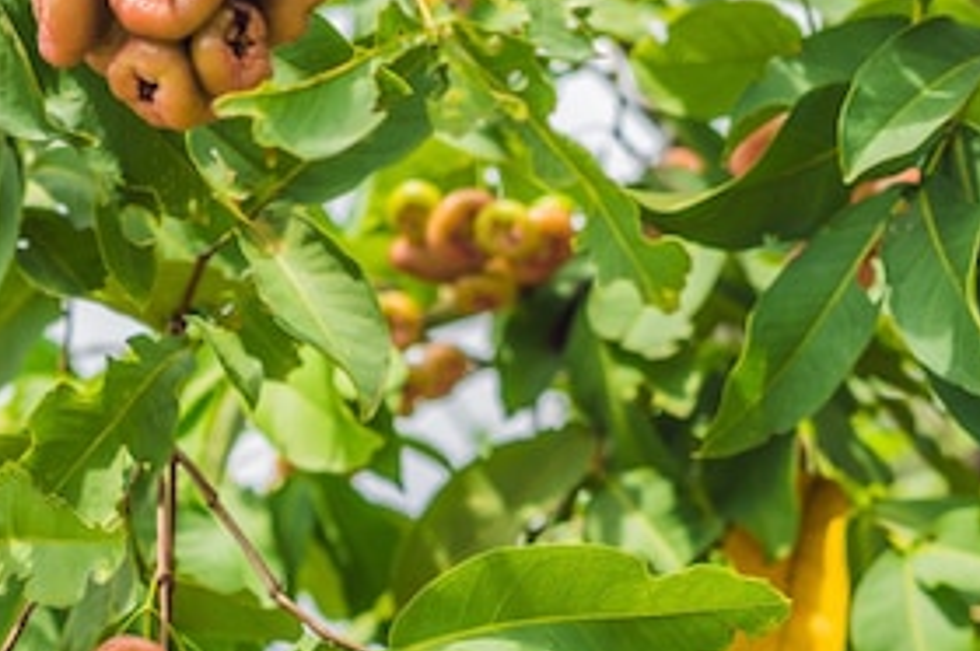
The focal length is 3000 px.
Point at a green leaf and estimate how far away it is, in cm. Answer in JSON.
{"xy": [582, 614], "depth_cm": 97.5}
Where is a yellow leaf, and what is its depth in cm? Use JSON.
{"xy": [806, 593], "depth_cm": 129.2}
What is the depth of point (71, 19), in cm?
97.9
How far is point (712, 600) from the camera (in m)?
0.965
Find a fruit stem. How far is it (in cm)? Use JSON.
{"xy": [264, 565], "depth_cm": 101.2}
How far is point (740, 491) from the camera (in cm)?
129.8
